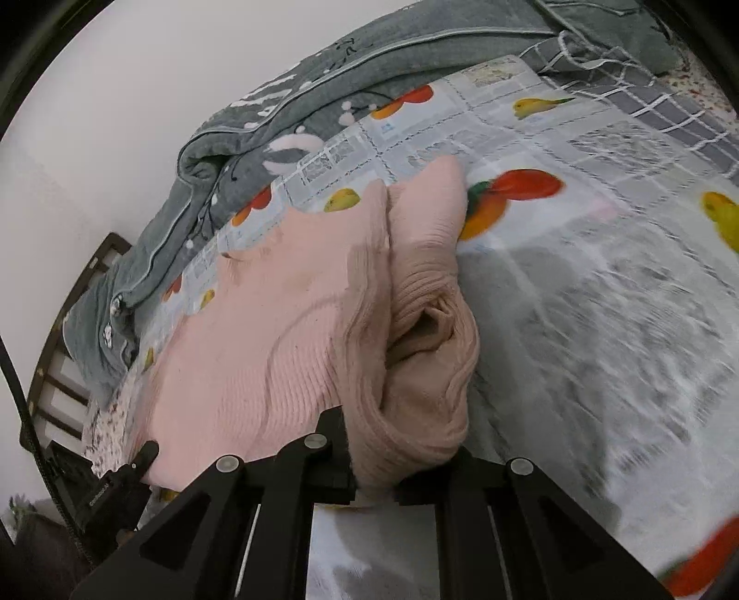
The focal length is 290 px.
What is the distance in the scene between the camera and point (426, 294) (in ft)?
0.356

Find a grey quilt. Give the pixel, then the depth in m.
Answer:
(259,116), 0.382 m

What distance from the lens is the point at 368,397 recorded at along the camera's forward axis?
0.078m

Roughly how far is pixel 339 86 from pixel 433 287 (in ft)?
1.168

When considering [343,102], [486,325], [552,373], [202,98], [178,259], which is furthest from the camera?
[202,98]

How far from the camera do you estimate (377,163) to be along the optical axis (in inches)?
11.10

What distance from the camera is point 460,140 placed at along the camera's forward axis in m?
0.230

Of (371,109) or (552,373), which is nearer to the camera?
(552,373)

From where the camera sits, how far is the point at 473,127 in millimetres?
231

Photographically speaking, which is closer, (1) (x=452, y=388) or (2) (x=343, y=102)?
(1) (x=452, y=388)

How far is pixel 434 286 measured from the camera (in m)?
0.110

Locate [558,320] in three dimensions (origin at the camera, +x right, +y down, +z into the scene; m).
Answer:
(0.073, 0.002, 0.097)

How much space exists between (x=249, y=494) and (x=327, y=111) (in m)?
0.421

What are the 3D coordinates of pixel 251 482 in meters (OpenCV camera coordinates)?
(-0.034, 0.046, 0.063)

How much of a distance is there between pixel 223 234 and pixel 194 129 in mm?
585

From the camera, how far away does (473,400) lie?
10.5 cm

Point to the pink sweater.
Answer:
(287, 333)

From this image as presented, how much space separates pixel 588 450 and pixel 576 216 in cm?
11.1

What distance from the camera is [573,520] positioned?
0.139 ft

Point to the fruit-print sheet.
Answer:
(601, 277)
